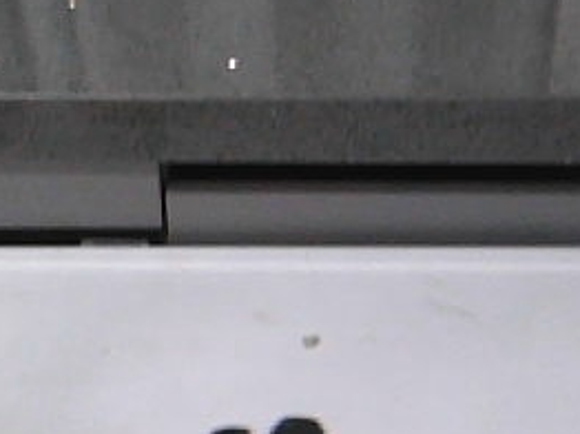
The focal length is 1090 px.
In camera coordinates, the point at column 477, row 421 has a depth of 0.474 metres.
The point at column 282, row 164 is at a depth of 0.606 metres.
Weighing the point at column 282, row 428 against the point at column 463, row 96 for camera distance, the nearer is the point at column 282, row 428.
From the lens, the point at column 91, row 311 is about 0.552 metres away.
